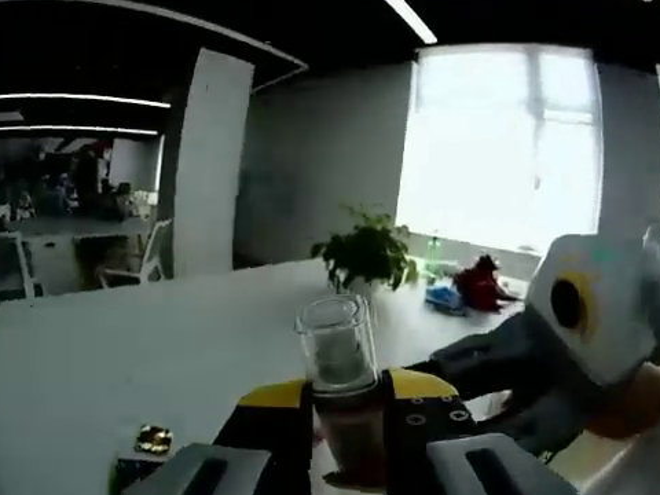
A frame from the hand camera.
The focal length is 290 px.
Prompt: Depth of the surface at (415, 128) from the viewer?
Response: 8.1 feet

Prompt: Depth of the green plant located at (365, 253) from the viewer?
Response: 3.4 feet

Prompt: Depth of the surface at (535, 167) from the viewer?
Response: 6.0 feet

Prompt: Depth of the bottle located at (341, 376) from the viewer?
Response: 0.3 feet

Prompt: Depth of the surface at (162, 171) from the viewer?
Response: 8.8 feet

